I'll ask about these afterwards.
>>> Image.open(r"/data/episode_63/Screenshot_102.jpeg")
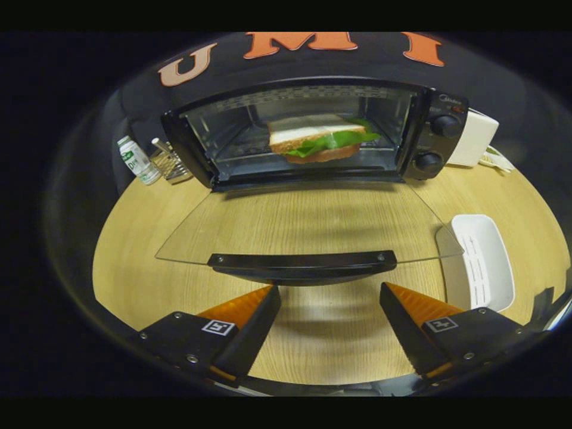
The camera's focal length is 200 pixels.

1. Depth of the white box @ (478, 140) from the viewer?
Looks like 19.1 centimetres.
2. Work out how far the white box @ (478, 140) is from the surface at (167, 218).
That's roughly 58.3 centimetres.
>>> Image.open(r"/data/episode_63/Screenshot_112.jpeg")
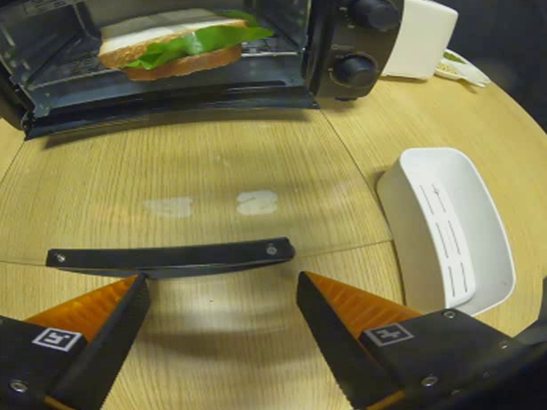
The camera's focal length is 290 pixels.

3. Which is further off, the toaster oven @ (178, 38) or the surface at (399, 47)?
The farther one is the surface at (399, 47).
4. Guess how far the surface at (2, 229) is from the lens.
About 17.1 centimetres.
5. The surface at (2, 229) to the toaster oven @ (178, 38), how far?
It's about 23.8 centimetres.
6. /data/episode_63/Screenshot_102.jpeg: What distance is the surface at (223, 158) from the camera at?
Depth: 28.3 centimetres.
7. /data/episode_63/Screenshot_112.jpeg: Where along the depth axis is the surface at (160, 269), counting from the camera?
Roughly 17.7 centimetres.
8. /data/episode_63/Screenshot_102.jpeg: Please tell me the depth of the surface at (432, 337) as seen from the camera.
Approximately 4.8 centimetres.
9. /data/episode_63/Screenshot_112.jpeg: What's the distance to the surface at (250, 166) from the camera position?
23.3 centimetres, roughly.
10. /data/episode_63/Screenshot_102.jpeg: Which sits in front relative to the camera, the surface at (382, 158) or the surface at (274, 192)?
The surface at (382, 158) sits closer.
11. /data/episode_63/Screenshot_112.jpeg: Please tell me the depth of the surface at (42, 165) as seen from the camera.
Looks like 20.9 centimetres.
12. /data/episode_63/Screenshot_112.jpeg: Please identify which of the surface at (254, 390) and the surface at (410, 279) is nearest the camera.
The surface at (254, 390), by the look of it.
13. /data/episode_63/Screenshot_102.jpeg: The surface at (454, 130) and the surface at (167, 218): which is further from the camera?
That's the surface at (167, 218).
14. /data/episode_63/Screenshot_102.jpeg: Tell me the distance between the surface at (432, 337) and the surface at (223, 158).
The distance is about 32.4 centimetres.
